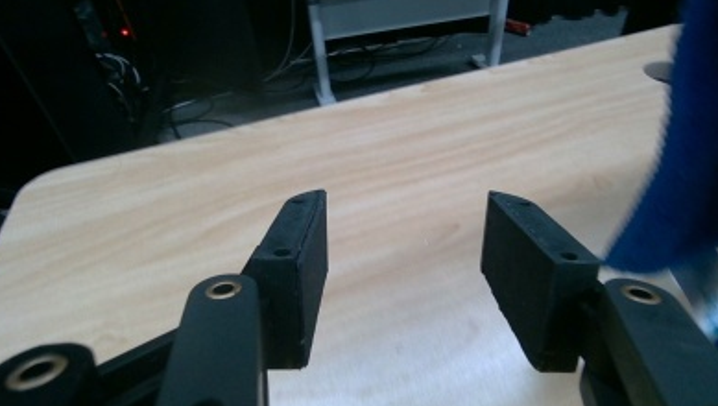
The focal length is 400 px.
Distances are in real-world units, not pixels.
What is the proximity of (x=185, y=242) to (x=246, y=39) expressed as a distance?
48.41 inches

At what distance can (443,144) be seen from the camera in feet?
0.999

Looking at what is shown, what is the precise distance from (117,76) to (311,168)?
4.488ft

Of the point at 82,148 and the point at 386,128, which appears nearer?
the point at 386,128

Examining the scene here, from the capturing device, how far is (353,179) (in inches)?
11.13

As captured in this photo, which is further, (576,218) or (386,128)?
(386,128)

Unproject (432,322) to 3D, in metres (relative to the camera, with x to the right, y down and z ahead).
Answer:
(0.037, 0.059, 0.198)

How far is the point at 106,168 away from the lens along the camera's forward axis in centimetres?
31.5

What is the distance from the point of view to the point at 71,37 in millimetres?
1037

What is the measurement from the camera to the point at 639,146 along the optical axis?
28.5cm

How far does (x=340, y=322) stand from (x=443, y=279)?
60mm

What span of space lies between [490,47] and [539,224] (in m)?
1.770

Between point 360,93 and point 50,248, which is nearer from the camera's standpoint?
point 50,248

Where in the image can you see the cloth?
(706, 155)

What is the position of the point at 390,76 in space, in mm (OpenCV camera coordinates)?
(140, -559, 1766)

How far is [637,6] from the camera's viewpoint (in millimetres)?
1225

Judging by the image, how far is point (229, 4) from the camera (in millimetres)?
1261

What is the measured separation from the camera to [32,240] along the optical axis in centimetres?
26.3
